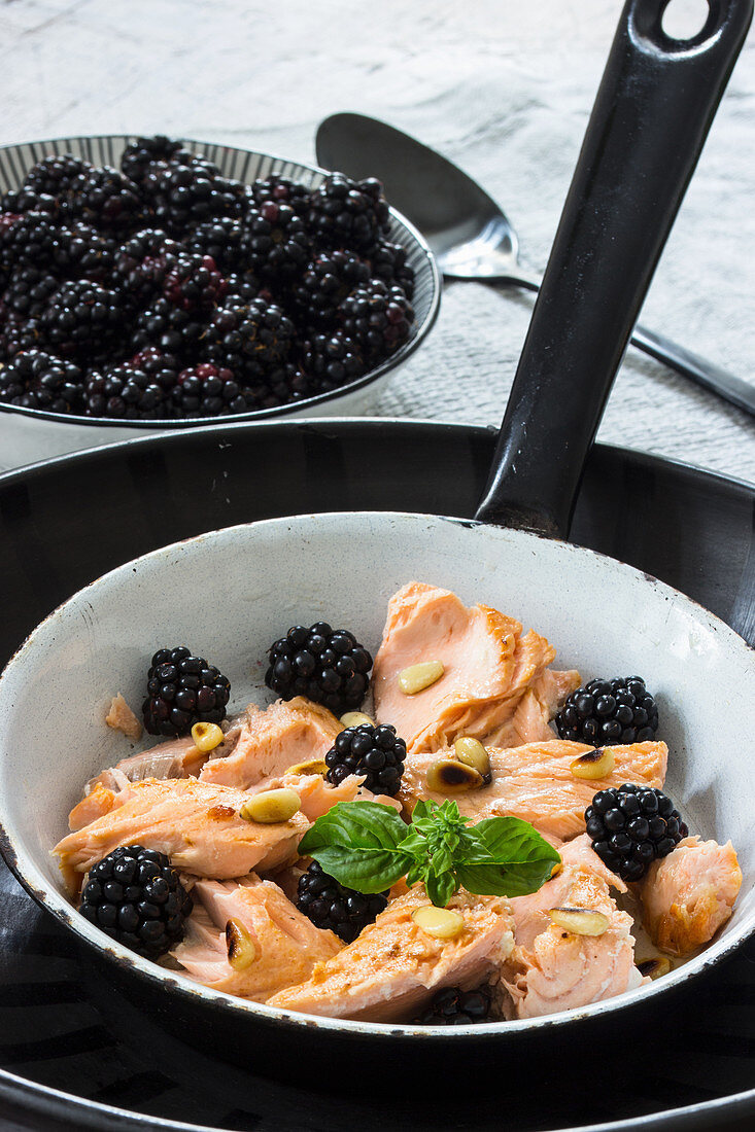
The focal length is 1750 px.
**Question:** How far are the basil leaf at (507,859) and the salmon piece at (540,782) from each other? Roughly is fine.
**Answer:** roughly 4 cm

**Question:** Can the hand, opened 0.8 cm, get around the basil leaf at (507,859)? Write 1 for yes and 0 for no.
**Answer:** 0

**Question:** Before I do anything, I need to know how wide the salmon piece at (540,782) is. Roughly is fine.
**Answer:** roughly 2 cm

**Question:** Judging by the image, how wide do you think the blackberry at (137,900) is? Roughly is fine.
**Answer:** roughly 2 cm

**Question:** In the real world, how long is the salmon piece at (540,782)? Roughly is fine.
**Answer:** roughly 7 cm

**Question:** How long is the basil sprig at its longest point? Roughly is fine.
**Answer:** roughly 6 cm

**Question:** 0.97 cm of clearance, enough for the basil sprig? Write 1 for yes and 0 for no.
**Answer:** 0

